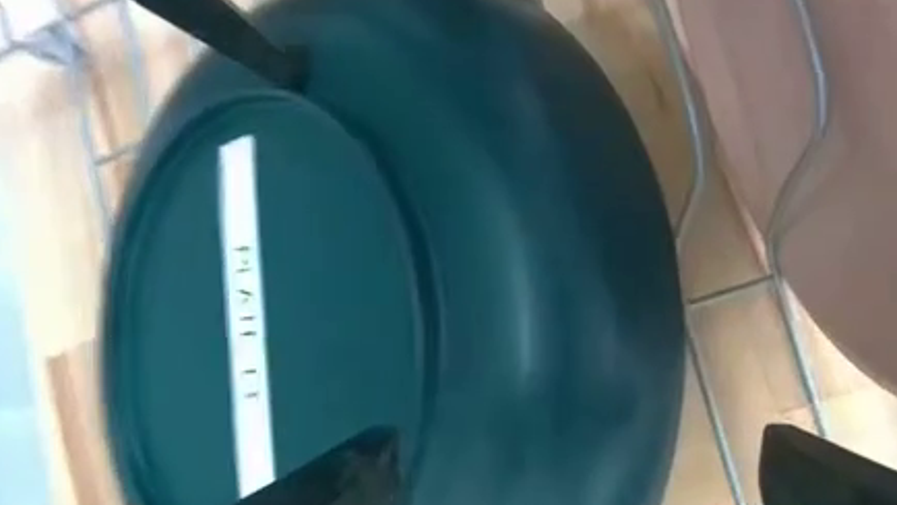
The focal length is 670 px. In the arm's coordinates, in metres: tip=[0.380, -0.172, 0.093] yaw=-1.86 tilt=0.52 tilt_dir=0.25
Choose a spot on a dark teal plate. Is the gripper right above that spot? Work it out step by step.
Dark teal plate: pixel (474, 315)
Going straight down, the gripper lands at: (665, 427)
Offset right in the picture ≈ -0.027 m
Offset up in the picture ≈ 0.024 m
Picture right, in the arm's axes = (cos(yaw), sin(yaw)) = (cos(-1.86), sin(-1.86)) = (-0.285, -0.958)
Picture up, in the arm's axes = (-sin(yaw), cos(yaw)) = (0.958, -0.285)
Move = offset right · picture right + offset up · picture up = -0.027 · (-0.285, -0.958) + 0.024 · (0.958, -0.285) = (0.031, 0.019) m
New position = tip + move = (0.380, -0.172) + (0.031, 0.019) = (0.411, -0.153) m
Length of the move = √(0.031² + 0.019²) = 0.036 m
Lined up (within 0.02 m)? 0.036 ≥ 0.02, so no
